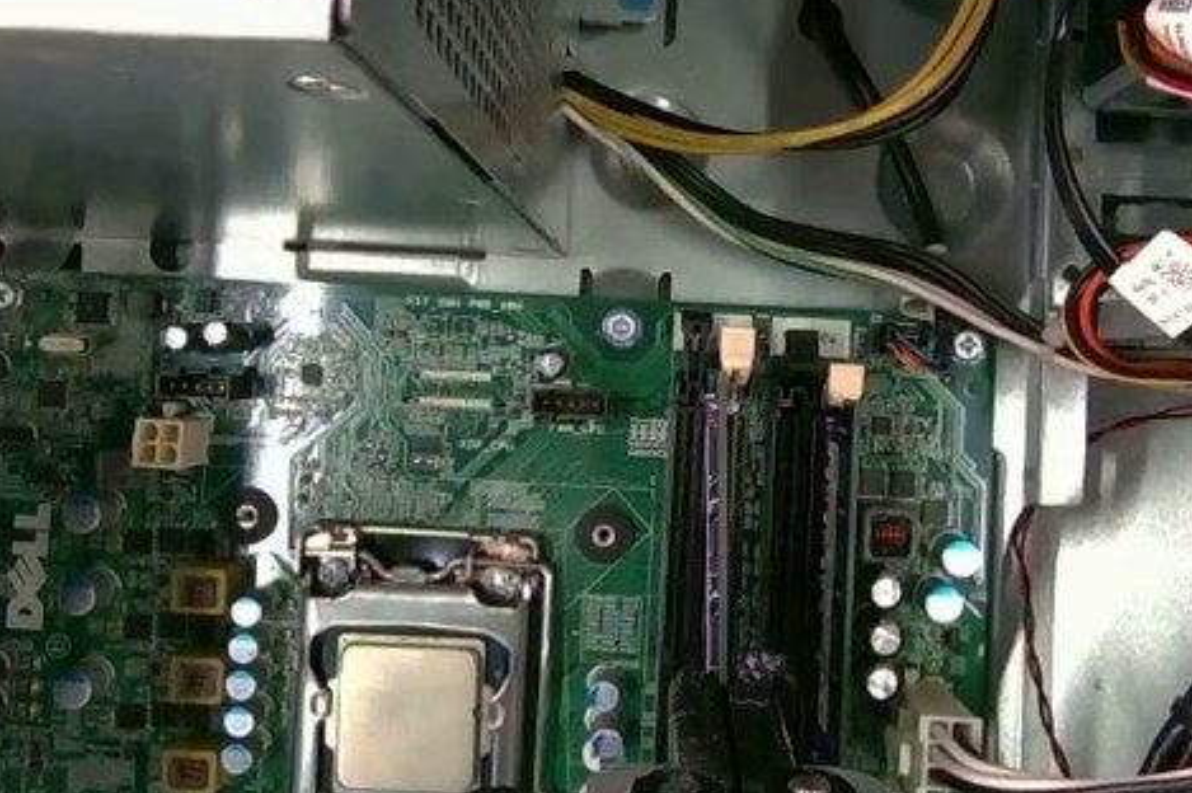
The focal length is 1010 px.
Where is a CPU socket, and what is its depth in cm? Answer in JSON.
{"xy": [425, 623], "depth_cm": 20.5}
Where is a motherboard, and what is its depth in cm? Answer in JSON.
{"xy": [240, 573], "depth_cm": 21.0}
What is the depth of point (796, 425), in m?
0.20
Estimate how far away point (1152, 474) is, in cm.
22.5
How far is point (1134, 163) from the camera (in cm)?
21.9
